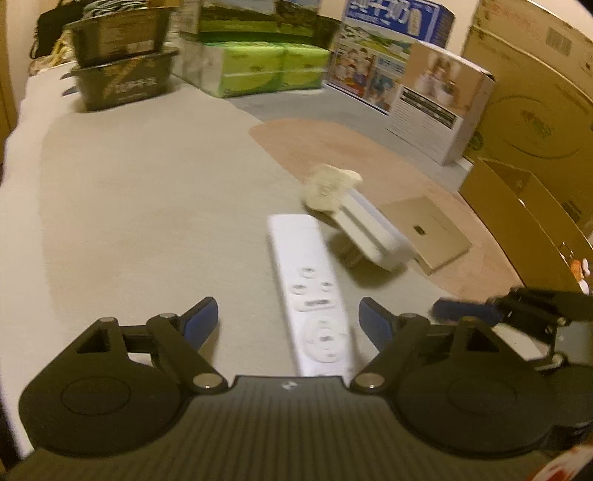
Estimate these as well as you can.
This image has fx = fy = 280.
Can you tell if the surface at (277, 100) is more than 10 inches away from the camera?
yes
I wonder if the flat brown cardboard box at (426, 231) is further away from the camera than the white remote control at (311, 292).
yes
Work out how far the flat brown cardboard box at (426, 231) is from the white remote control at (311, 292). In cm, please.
The flat brown cardboard box at (426, 231) and the white remote control at (311, 292) are 15.5 centimetres apart.
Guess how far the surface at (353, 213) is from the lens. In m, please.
Relative to the camera, the surface at (353, 213) sits at a depth of 0.197 metres.
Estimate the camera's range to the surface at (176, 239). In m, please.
The distance between the lens and the surface at (176, 239) is 0.208 metres.
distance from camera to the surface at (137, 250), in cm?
In this image, the depth of the surface at (137, 250) is roughly 19.3 centimetres.
